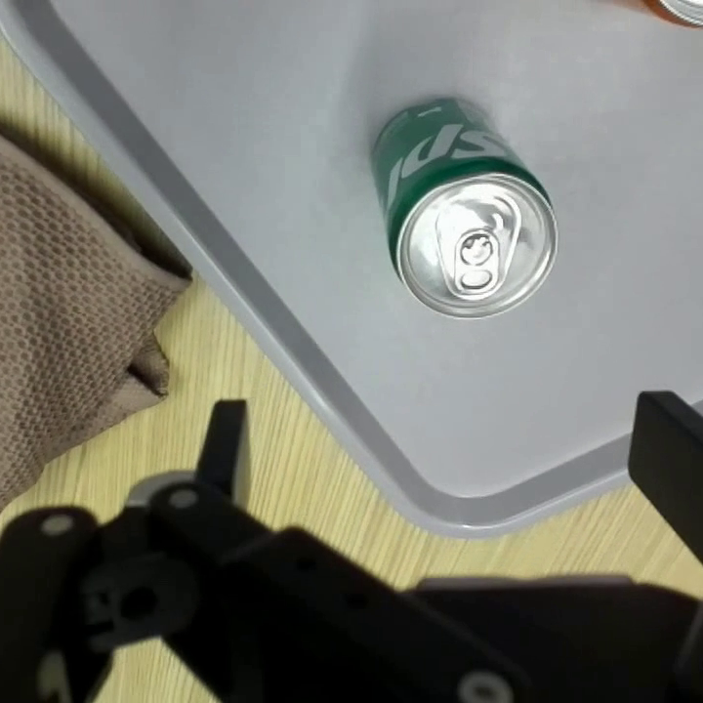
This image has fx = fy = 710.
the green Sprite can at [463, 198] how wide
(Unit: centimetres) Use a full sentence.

The green Sprite can at [463, 198] has a width of 5.1 centimetres.

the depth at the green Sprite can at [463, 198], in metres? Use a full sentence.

The distance from the camera to the green Sprite can at [463, 198] is 0.231 metres.

